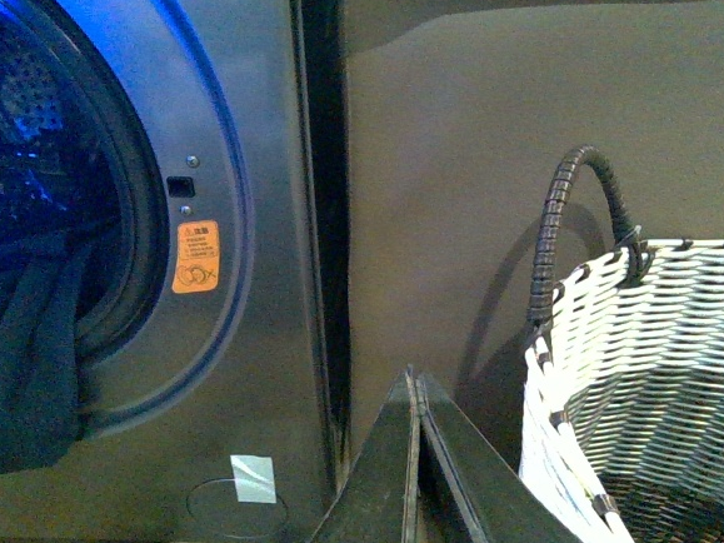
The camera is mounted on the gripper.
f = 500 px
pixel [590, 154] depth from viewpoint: 28.1 cm
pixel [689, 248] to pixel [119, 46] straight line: 39.7 cm
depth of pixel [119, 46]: 29.8 cm
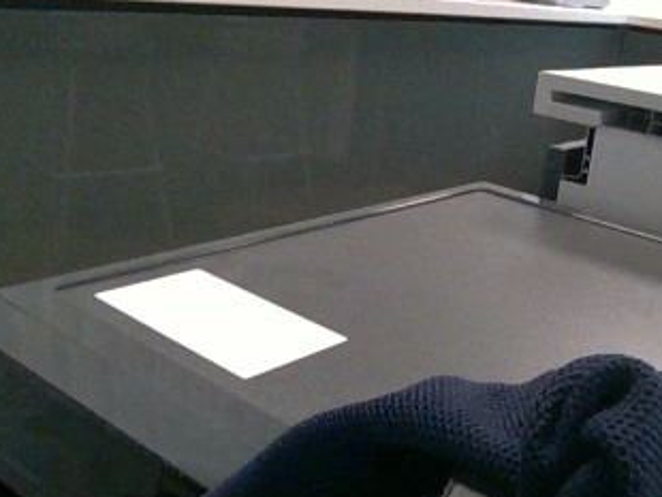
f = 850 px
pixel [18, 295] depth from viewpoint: 49.7 cm
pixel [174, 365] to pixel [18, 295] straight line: 12.1 cm
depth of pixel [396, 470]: 9.4 cm
